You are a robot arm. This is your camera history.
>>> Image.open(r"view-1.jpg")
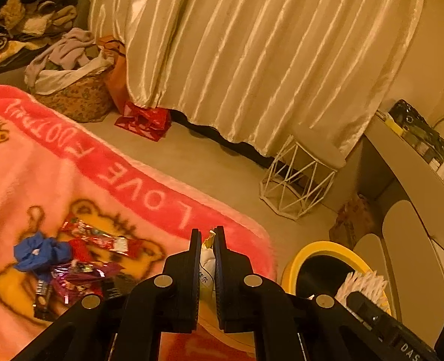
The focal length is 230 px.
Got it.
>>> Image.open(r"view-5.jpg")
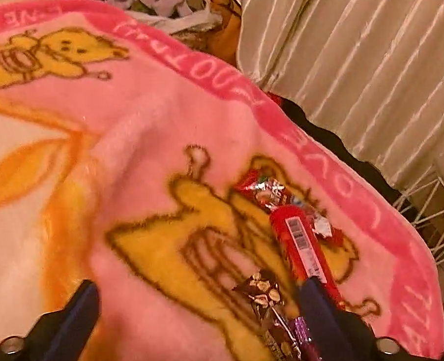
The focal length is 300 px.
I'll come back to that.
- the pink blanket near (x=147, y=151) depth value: 24.6 centimeters.
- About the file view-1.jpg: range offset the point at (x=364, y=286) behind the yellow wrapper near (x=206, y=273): 7.8 centimeters.
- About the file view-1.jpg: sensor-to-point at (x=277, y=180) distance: 148.4 centimeters.
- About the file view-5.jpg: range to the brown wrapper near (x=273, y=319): 18.4 centimeters.
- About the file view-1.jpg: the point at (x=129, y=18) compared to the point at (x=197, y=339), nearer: The point at (x=197, y=339).
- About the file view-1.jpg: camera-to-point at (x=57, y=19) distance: 93.5 centimeters.
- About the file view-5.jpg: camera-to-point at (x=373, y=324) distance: 21.3 centimeters.
